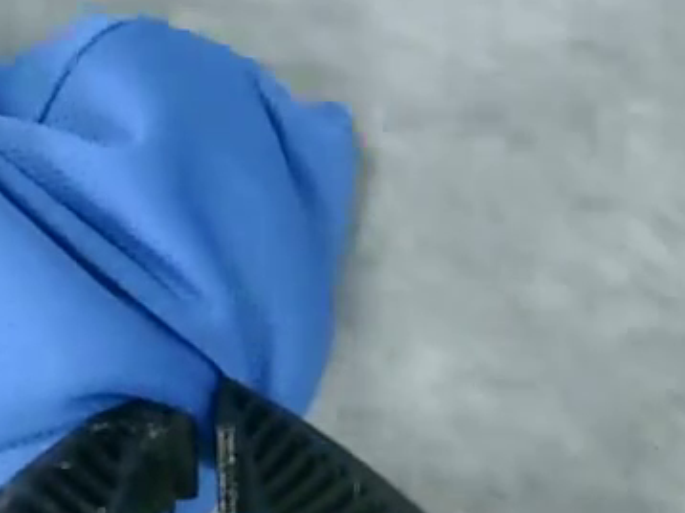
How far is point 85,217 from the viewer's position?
0.415 ft

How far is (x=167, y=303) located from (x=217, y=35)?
0.05 m

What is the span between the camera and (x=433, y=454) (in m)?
0.18

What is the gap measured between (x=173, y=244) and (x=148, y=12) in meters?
0.05

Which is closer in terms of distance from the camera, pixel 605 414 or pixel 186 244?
pixel 186 244

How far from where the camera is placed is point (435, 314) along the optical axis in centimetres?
17.4

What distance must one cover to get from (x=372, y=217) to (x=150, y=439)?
7.0cm

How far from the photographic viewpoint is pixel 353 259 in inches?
6.60

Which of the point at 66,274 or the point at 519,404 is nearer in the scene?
the point at 66,274

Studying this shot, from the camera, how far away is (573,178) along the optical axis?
172 mm

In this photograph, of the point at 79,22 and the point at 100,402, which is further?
the point at 79,22

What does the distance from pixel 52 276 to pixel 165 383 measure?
0.073 ft

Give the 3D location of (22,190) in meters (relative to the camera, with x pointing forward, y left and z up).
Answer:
(0.122, 0.046, 0.010)

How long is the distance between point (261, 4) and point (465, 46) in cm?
3.8

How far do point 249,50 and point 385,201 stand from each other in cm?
3.8

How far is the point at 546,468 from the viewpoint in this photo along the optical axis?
18.7 centimetres

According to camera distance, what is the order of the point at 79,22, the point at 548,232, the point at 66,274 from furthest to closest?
the point at 548,232, the point at 79,22, the point at 66,274

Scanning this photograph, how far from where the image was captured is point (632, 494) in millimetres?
192

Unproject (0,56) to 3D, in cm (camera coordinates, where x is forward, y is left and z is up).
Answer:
(14.5, 5.9, 3.4)

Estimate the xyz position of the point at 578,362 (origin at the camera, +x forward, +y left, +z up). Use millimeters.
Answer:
(182, -47, -22)

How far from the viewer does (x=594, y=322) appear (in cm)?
18.0

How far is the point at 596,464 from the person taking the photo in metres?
0.19

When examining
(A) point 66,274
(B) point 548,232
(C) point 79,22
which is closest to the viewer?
(A) point 66,274
